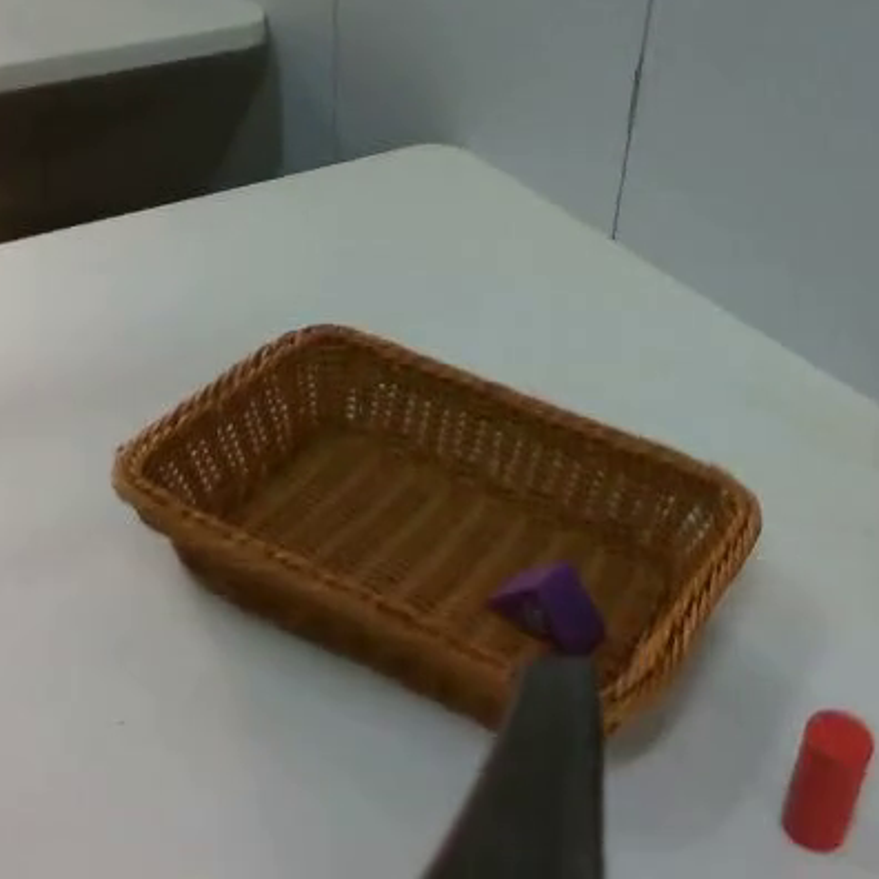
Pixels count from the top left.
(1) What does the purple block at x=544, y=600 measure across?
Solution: The width of the purple block at x=544, y=600 is 3.7 cm.
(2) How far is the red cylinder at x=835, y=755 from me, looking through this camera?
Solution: The distance between the lens and the red cylinder at x=835, y=755 is 56.6 cm.
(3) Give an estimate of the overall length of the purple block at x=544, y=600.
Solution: The overall length of the purple block at x=544, y=600 works out to 5.5 cm.
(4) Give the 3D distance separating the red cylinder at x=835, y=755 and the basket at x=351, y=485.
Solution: Taking depth into account, the red cylinder at x=835, y=755 and the basket at x=351, y=485 are 31.8 cm apart.
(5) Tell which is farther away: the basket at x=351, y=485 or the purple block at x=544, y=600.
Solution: Between the basket at x=351, y=485 and the purple block at x=544, y=600, the one lying at greater depth is the basket.
